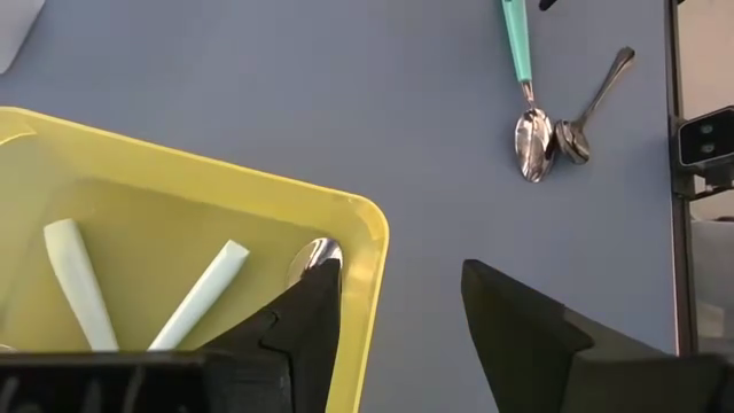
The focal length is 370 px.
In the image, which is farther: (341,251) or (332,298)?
(341,251)

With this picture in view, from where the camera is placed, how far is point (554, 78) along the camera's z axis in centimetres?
32.3

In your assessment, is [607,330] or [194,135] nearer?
[607,330]

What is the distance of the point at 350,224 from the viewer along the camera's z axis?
214 millimetres

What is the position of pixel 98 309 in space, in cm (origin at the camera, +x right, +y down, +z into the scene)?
(-14.1, 5.1, 19.1)

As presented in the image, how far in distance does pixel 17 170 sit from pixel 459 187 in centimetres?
25.4

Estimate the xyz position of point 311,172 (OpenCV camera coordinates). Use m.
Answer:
(-0.039, -0.025, 0.249)

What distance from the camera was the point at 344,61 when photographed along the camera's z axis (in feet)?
0.899

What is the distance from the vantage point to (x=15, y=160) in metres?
0.171

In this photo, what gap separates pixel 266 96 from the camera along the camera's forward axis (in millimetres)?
253

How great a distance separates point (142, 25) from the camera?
0.242 metres

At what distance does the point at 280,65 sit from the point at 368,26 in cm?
7.8

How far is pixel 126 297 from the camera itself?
0.204 metres

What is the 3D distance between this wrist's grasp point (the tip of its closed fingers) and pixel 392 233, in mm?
145

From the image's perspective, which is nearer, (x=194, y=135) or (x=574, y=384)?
(x=574, y=384)

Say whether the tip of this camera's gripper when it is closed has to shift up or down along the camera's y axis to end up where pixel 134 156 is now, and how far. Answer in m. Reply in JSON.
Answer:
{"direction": "up", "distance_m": 0.045}

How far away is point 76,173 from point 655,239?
424 mm

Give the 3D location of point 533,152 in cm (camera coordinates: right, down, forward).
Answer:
(12.9, -4.6, 29.2)

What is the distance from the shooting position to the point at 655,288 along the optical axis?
302 millimetres

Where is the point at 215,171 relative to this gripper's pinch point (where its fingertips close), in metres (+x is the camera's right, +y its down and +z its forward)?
(-0.084, -0.038, 0.067)

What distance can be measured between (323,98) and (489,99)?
0.441 feet

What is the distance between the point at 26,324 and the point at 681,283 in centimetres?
45.6

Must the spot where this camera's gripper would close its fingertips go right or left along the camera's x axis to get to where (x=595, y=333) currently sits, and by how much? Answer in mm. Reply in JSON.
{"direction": "right", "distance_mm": 29}

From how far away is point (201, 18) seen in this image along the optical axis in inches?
9.97

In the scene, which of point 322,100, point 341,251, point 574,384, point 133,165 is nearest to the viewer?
point 574,384

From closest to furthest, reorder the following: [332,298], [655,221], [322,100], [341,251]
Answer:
[332,298]
[341,251]
[322,100]
[655,221]

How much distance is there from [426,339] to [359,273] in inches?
2.97
